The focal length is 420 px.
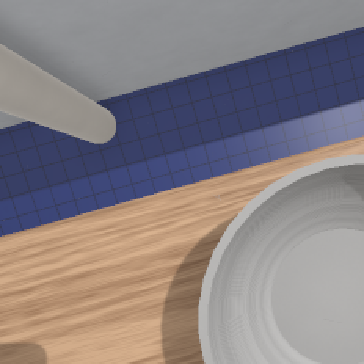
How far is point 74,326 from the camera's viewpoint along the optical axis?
0.583ft

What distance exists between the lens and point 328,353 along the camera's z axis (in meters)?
0.157

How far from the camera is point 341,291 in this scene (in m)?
0.157

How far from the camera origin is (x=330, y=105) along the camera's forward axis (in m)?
1.054

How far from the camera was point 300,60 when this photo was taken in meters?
1.070

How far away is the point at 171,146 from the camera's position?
43.81 inches

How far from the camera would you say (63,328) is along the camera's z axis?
17.9cm

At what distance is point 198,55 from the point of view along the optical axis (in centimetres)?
98.9
